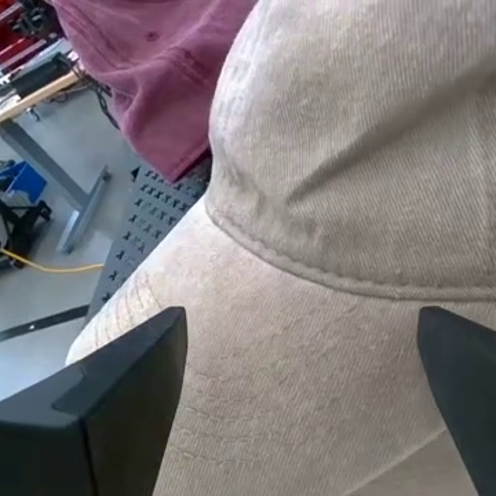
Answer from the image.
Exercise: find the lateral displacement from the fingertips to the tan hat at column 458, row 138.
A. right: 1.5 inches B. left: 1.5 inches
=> A.
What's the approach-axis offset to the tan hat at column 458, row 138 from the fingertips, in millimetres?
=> 20 millimetres.
